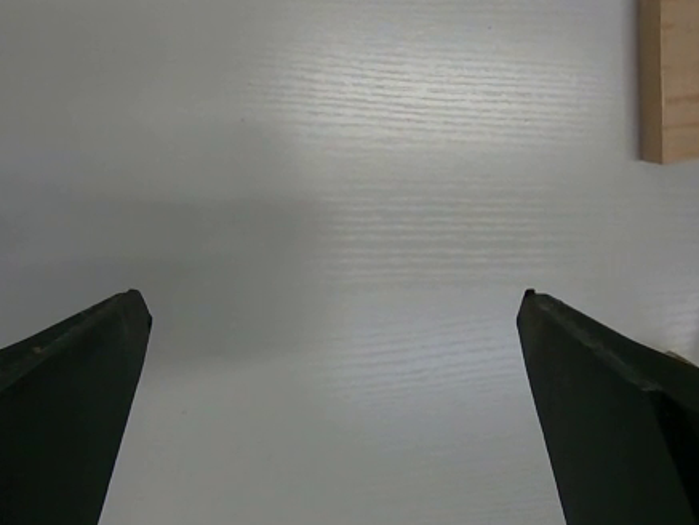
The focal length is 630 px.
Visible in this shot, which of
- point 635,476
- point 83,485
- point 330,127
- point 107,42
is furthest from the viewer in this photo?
point 330,127

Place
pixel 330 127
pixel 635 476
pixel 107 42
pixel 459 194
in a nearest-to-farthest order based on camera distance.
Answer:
pixel 635 476 → pixel 107 42 → pixel 330 127 → pixel 459 194

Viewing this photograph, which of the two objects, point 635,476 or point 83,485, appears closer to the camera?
point 635,476

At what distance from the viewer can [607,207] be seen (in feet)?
0.936

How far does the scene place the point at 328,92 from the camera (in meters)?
0.243

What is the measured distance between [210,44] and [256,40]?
0.017m

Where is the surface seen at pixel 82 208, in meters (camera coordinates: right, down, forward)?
(-0.100, -0.020, 0.234)

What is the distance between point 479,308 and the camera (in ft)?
0.930

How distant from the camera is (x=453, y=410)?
0.967 feet

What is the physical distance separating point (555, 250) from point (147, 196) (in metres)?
0.178

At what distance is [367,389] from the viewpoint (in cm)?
28.1

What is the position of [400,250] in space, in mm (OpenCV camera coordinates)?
(22, -5, 267)

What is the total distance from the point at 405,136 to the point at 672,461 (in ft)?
0.633

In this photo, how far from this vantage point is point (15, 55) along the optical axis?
21.6cm

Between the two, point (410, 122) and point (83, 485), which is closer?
point (83, 485)

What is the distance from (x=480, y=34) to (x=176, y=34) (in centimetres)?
12.0

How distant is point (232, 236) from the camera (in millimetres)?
250

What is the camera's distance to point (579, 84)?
266mm

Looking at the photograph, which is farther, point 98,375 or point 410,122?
point 410,122

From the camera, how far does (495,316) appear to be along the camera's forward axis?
0.941 ft

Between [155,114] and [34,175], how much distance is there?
0.161ft

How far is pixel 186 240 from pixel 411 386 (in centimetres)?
11.9

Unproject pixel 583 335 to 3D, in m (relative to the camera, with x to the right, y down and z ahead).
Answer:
(0.041, 0.013, 0.111)
